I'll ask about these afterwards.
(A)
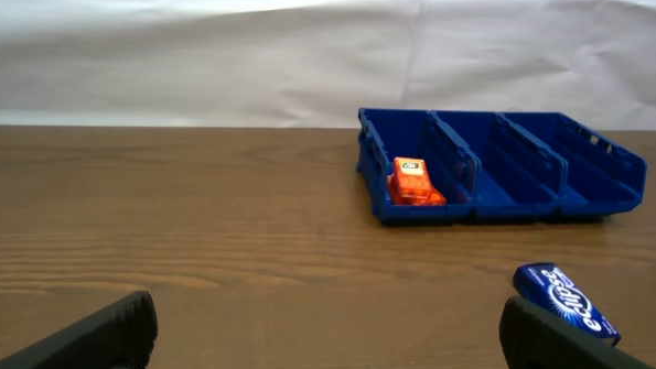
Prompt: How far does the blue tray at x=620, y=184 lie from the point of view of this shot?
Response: The blue tray at x=620, y=184 sits about 41.0 centimeters away.

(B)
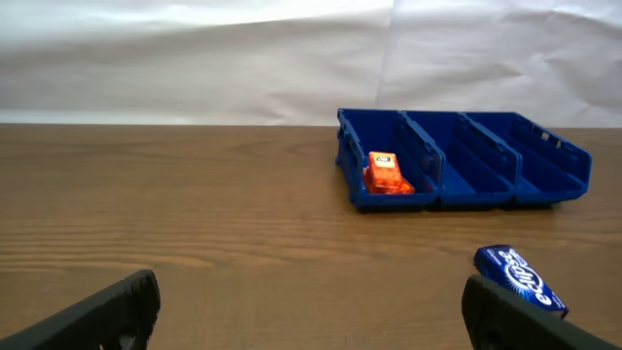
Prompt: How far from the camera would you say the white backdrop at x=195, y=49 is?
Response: 52.1 centimeters, roughly.

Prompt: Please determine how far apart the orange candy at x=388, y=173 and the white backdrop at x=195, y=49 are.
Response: Approximately 37.5 centimeters.

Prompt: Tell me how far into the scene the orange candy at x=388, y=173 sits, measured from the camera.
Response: 39.2 centimeters, roughly.

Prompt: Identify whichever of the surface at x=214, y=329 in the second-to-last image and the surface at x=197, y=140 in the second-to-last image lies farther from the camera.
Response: The surface at x=197, y=140 in the second-to-last image is farther.

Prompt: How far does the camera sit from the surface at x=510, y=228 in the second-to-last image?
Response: 41.7 centimeters or so.

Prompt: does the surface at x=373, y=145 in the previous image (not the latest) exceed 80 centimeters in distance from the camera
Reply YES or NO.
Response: NO

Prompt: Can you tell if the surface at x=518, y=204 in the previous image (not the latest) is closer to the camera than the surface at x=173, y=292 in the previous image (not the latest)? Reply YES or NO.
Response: NO

